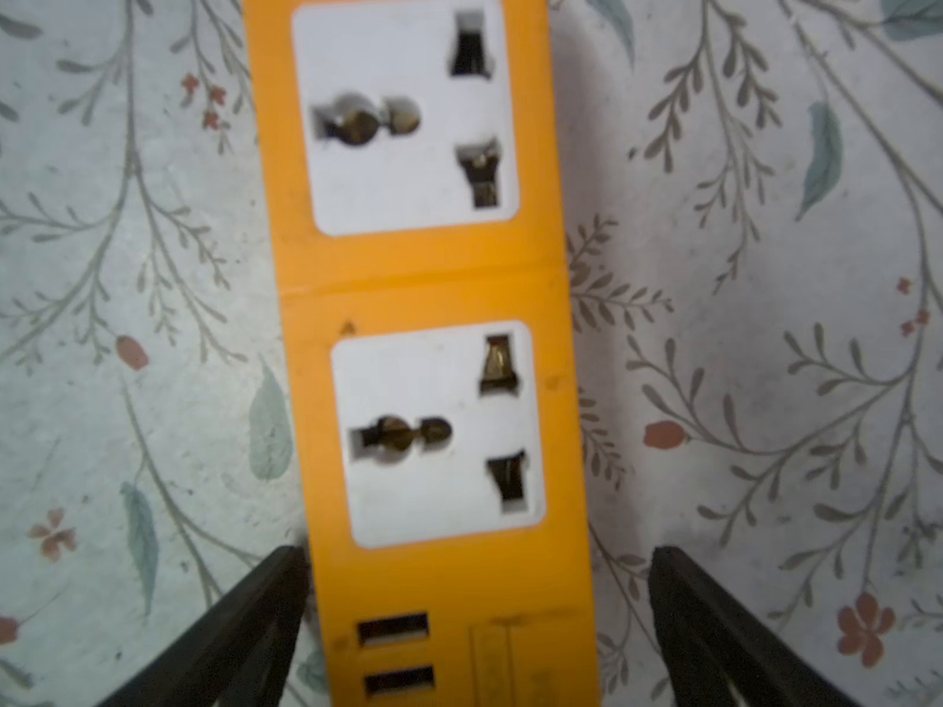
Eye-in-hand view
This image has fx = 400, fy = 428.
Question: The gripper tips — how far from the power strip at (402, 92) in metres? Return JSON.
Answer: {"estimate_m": 0.10}

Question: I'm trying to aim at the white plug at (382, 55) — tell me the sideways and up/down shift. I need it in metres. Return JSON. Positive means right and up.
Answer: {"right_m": -0.02, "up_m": 0.10}

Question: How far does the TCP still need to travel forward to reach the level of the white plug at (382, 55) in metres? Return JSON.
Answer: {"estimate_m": 0.02}

